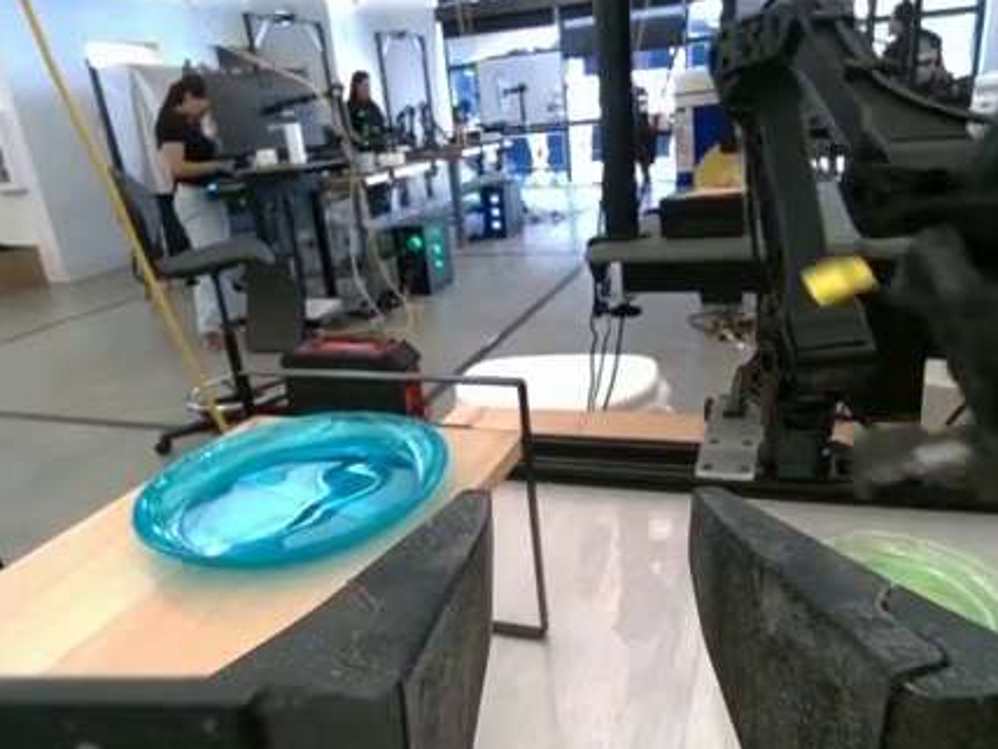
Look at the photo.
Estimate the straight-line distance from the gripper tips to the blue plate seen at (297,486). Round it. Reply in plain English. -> The blue plate seen at (297,486) lies roughly 12 inches from the fingertips.
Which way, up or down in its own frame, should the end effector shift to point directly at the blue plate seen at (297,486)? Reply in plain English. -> For pointing at the blue plate seen at (297,486), the required vertical shift in the tool frame is down.
